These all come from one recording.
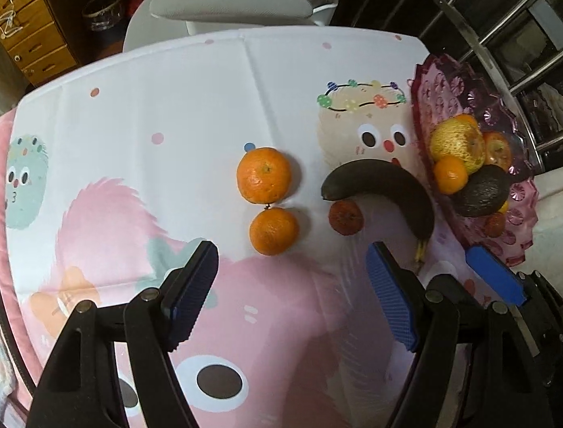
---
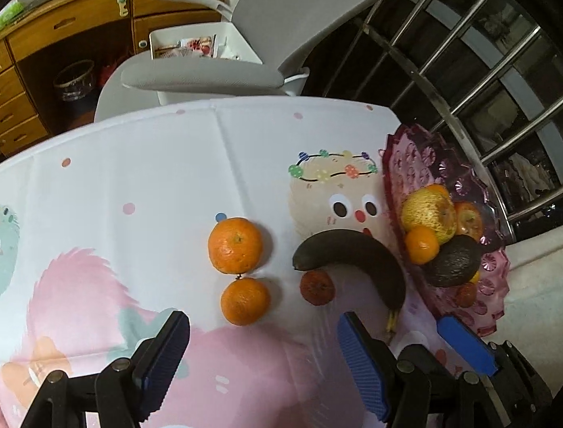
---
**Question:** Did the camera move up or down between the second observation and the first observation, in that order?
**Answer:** down

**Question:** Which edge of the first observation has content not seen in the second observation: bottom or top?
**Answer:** bottom

